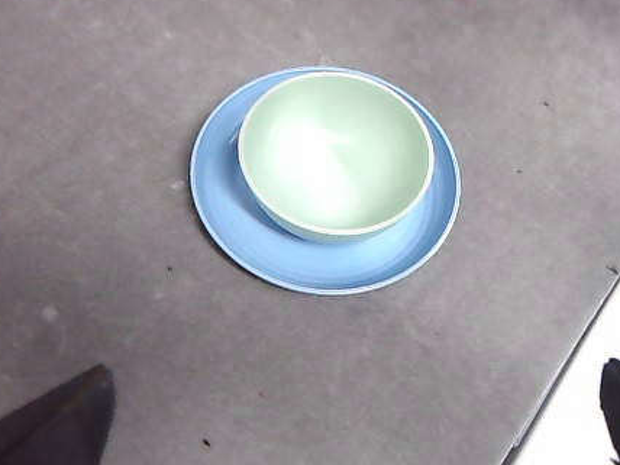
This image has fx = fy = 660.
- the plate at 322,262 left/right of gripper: left
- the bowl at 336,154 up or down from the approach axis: down
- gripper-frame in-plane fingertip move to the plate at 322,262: 28 mm left; 121 mm down
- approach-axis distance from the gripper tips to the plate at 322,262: 325 mm
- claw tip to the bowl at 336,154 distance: 399 mm
